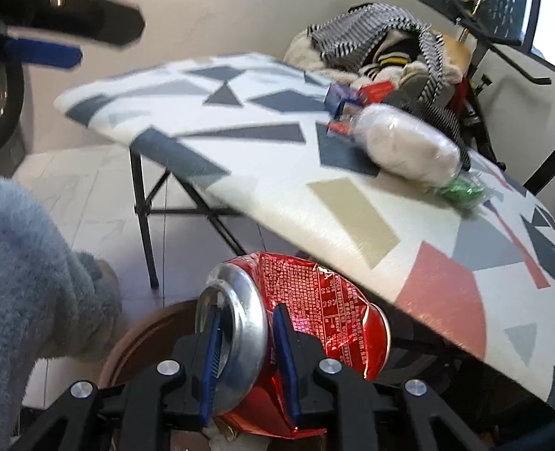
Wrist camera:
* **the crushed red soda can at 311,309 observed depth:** 13.0 cm.
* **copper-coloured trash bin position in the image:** 136,341
